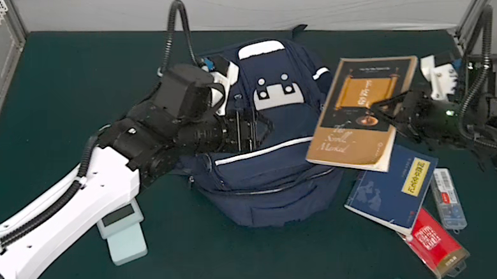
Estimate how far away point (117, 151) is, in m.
0.543
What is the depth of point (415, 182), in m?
0.941
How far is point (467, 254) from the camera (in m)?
0.869
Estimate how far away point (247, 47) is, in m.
1.113
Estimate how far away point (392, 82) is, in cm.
77.5
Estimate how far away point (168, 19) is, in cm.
59.9
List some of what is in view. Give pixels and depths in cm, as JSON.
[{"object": "red box", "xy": [437, 248], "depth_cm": 87.2}]
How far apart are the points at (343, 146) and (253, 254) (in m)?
0.285
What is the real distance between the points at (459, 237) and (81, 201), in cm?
73.8
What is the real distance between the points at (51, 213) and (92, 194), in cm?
4.8
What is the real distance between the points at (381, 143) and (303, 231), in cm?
27.9
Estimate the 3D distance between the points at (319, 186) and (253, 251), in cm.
17.7
